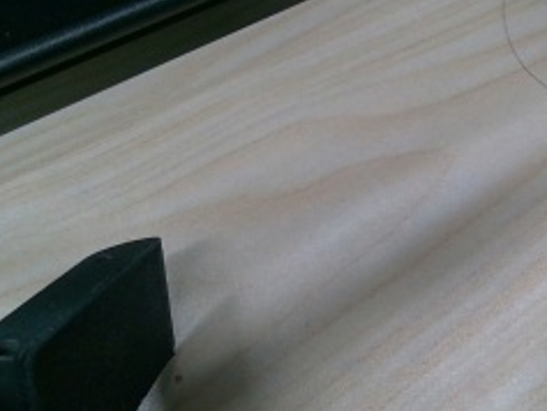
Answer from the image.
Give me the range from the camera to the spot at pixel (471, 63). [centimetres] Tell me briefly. 18.5 cm or so.
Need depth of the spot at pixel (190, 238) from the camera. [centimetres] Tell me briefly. 16.8 cm.
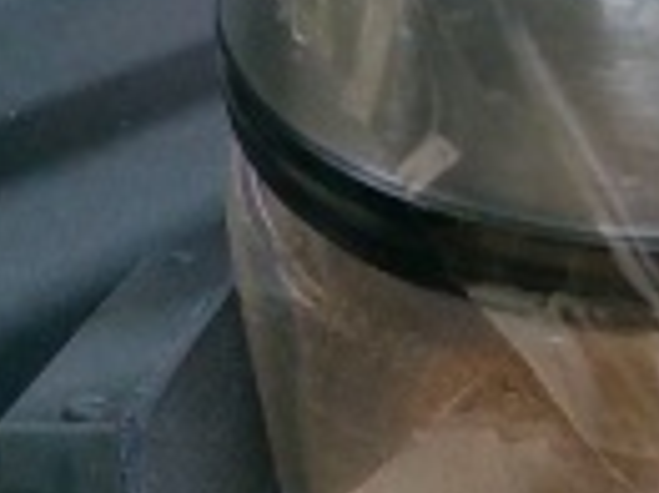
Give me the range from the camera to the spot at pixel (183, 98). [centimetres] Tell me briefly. 27.3 cm or so.
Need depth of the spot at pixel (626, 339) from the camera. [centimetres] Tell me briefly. 5.9 cm.
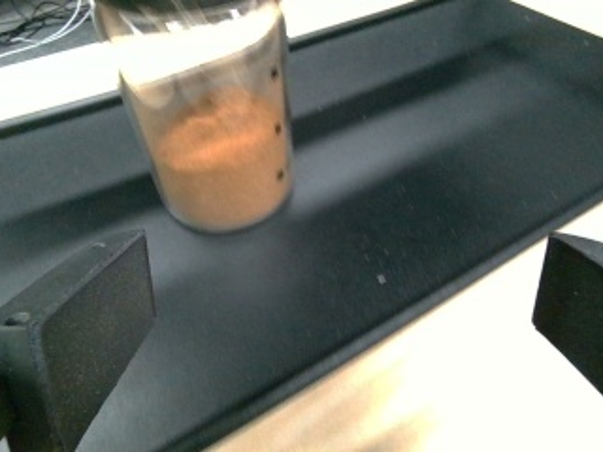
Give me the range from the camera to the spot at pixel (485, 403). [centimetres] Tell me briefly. 16.0 cm or so.
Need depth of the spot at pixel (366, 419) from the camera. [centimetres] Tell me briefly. 15.9 cm.
